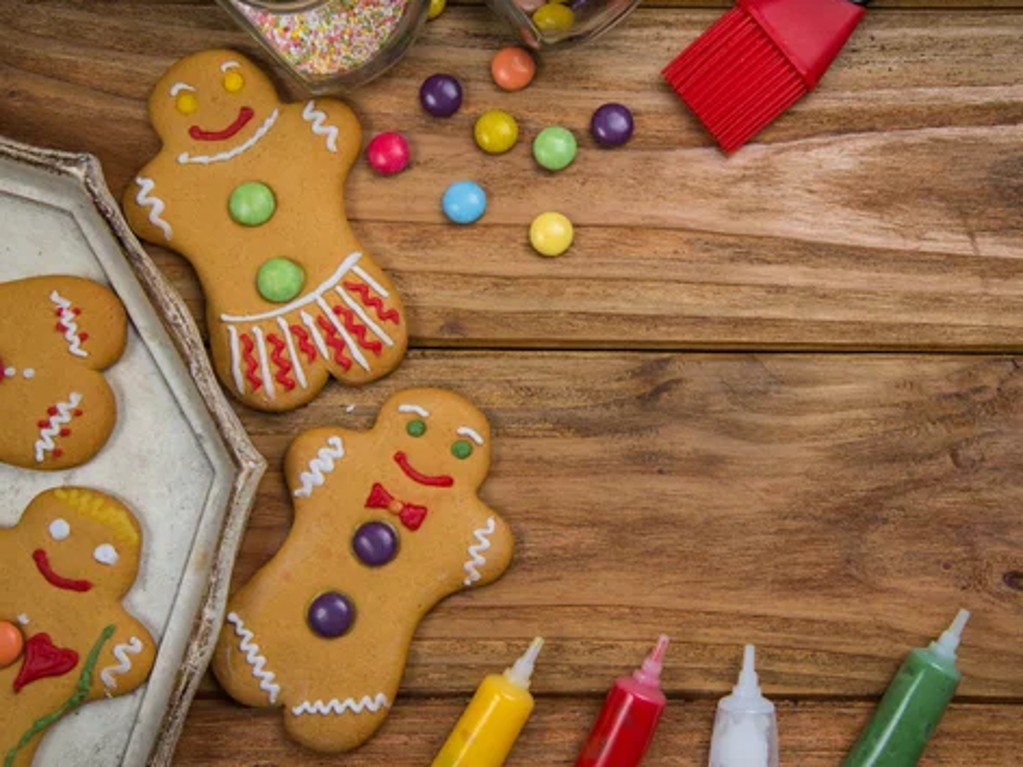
Straight-line distance, the gingerbread man with bow tie located at (365, 566) to the gingerbread man cookie located at (267, 232): 11.6 cm.
At full length, the gingerbread man cookie located at (267, 232) measures close to 12.0 cm.
Physically, the gingerbread man with bow tie located at (365, 566) is about 12.4 cm in length.
